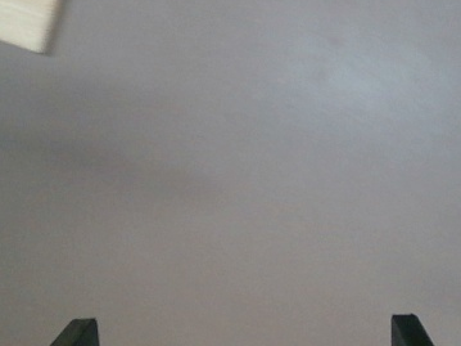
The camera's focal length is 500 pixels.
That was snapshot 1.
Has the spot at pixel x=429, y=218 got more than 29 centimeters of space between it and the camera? yep
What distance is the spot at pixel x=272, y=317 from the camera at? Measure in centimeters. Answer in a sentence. The range from the camera to the spot at pixel x=272, y=317 is 60.3 centimeters.
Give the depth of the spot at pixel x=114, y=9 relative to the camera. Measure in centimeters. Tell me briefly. The spot at pixel x=114, y=9 sits 53.0 centimeters from the camera.
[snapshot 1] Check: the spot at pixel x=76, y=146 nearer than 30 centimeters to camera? nope
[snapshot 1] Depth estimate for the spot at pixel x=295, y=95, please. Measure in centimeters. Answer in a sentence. Relative to the camera, the spot at pixel x=295, y=95 sits at a depth of 55.3 centimeters.
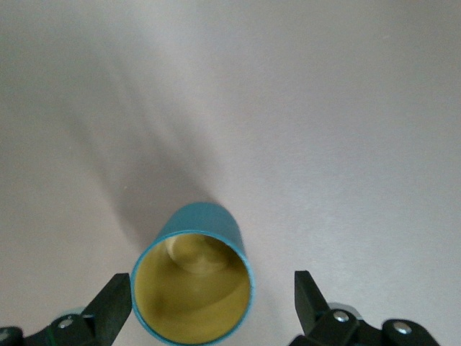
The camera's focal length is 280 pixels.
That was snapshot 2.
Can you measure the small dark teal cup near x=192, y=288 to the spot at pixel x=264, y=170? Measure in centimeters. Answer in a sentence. Measured in 3D, the distance from the small dark teal cup near x=192, y=288 to the spot at pixel x=264, y=170 is 12.8 centimeters.
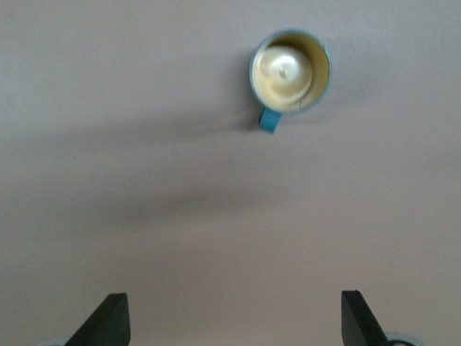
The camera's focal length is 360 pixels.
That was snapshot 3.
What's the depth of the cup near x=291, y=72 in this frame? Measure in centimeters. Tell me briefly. The depth of the cup near x=291, y=72 is 43.9 centimeters.
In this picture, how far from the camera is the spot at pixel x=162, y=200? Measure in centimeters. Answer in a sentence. Looking through the camera, the spot at pixel x=162, y=200 is about 49.3 centimeters away.
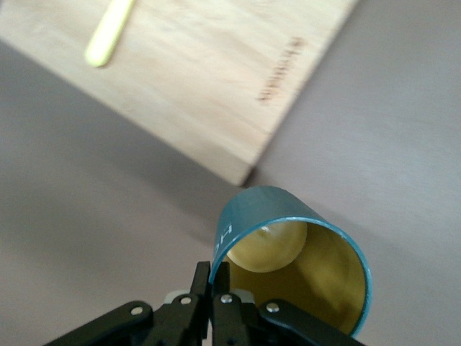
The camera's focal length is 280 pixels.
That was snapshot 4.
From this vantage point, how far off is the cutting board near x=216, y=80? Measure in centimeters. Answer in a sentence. From the lens, the cutting board near x=216, y=80 is about 28.4 centimeters away.
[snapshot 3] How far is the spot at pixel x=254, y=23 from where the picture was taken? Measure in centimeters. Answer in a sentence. From the lens, the spot at pixel x=254, y=23 is about 42.9 centimeters away.
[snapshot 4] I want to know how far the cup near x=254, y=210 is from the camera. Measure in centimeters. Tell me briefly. The cup near x=254, y=210 sits 15.4 centimeters from the camera.
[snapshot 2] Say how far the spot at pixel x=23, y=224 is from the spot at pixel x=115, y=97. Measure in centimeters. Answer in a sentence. The spot at pixel x=115, y=97 lies at a distance from the spot at pixel x=23, y=224 of about 15.4 centimeters.
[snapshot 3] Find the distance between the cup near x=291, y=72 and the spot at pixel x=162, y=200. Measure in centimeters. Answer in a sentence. Between the cup near x=291, y=72 and the spot at pixel x=162, y=200, the distance is 23.7 centimeters.
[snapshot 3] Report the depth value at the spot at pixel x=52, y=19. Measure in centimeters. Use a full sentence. The distance from the camera to the spot at pixel x=52, y=19 comes out to 44.5 centimeters.
